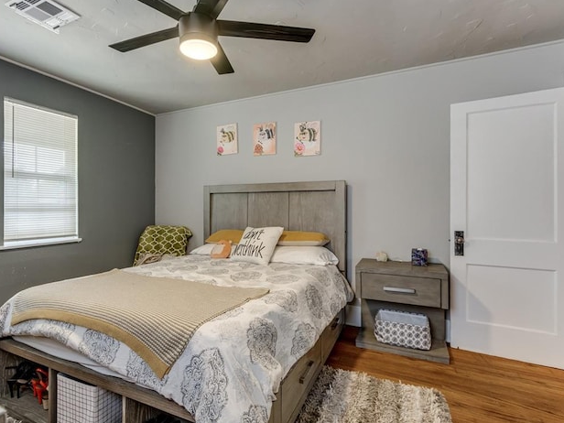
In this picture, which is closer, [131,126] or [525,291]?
[525,291]

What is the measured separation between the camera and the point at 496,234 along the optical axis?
2228mm

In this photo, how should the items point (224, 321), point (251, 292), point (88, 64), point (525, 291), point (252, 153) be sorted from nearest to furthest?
point (224, 321) < point (251, 292) < point (525, 291) < point (88, 64) < point (252, 153)

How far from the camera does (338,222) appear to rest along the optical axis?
2.80 meters

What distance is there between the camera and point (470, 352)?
2.30 m

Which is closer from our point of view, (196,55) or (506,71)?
(196,55)

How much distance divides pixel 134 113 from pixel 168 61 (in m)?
1.43

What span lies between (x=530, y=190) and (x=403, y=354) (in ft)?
5.20

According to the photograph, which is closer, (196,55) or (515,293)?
(196,55)

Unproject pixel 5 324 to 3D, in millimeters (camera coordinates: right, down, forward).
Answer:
(-1620, 661, 1669)

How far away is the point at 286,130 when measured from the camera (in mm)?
3144

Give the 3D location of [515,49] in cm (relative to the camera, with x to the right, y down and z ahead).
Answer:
(190, -132, 229)

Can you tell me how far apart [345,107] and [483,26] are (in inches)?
47.7

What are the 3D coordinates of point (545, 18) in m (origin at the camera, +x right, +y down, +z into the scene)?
(1.79, -1.31, 1.91)

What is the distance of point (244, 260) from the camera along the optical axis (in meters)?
2.59

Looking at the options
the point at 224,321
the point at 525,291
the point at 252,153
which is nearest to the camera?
the point at 224,321

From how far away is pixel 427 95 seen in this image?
2.58 metres

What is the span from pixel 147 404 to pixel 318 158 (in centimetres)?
245

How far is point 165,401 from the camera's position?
3.93 ft

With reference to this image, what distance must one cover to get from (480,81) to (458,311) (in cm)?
196

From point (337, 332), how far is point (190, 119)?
121 inches

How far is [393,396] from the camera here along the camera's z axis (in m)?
1.72

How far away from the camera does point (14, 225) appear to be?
8.26ft
